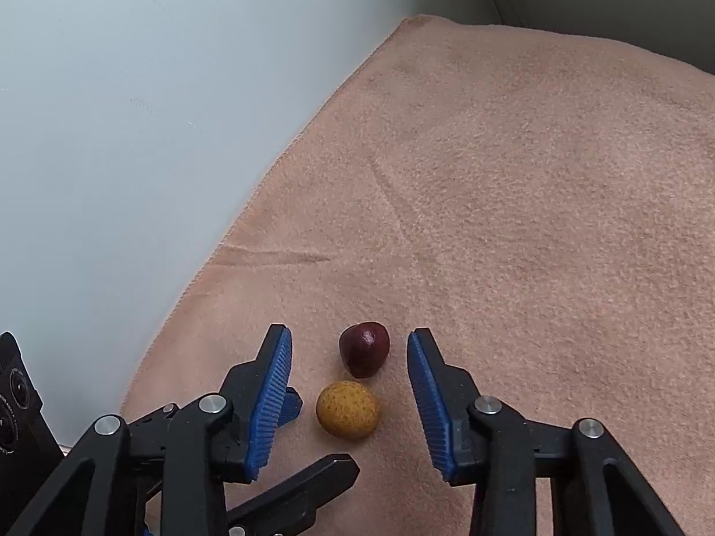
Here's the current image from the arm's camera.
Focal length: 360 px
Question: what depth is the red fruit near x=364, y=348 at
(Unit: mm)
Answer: 139 mm

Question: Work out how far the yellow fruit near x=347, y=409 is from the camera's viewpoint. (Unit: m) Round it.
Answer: 0.13 m

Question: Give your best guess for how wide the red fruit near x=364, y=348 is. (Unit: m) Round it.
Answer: 0.02 m

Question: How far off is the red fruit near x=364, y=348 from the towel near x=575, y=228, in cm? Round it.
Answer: 10 cm

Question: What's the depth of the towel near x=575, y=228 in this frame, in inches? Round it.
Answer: 5 in

